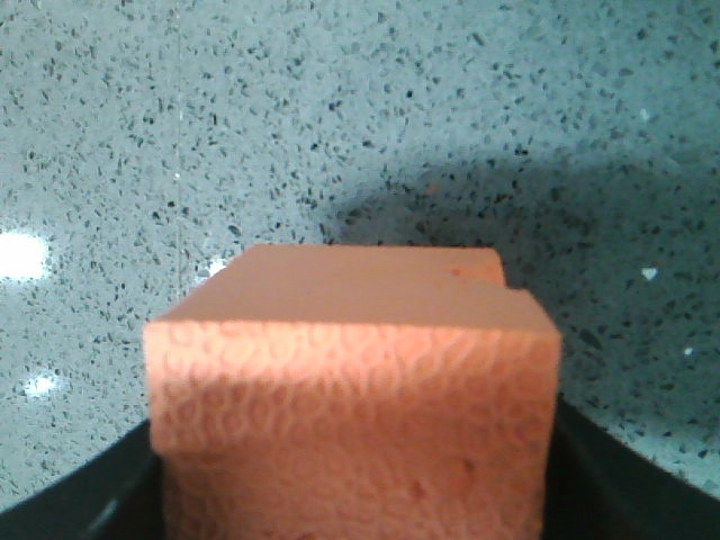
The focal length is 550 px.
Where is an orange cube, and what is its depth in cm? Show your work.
Pixel: (349, 393)
Endpoints: (150, 392), (556, 392)
Size in the image = 556 − 150 = 406 px
Physical size ≈ 5.6 cm
Distance = focal length × physical size / size in the image = 550 × 5.6 / 406 = 7.6 cm
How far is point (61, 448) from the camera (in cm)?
20.2
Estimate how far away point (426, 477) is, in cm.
7.8
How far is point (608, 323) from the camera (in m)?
0.15
